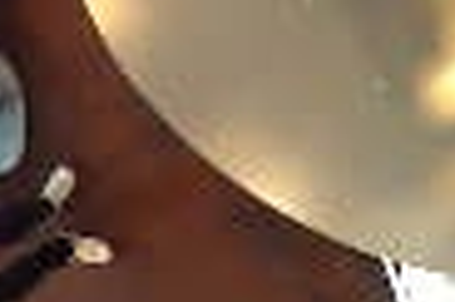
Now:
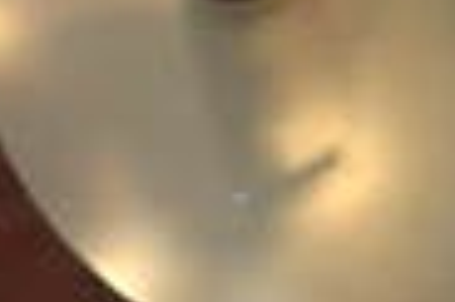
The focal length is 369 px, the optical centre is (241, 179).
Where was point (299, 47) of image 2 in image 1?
out of view
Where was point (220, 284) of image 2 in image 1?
[378, 187]
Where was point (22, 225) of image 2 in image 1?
[167, 178]
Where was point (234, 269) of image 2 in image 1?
[389, 171]
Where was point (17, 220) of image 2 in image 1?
[162, 174]
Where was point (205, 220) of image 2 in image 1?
[351, 122]
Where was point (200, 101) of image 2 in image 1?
out of view
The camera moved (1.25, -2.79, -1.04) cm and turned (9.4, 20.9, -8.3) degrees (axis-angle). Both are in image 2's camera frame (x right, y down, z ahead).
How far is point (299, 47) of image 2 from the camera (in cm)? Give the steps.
Match in image 1: out of view, so can't triangulate
Estimated depth ≈ 31.4 cm
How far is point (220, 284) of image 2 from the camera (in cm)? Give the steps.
Match in image 1: (378, 187)
Lens distortion: small
With the camera's turn undone = (378, 187) rotated by (-9.4, -20.9, 8.3) degrees = (232, 256)
Parallax in y = 256 − 284 = -28 px
Pixels from centre = 256 − 179 = 77 px
Depth = (focal length × move down − pixels from centre × move ahead) ÷ parallax = (369 × (-2.79) − 77 × (-1.04)) ÷ (-28) = (-1029.51 − (-80.08)) ÷ (-28) = -949.43 ÷ (-28) = 33.9 cm
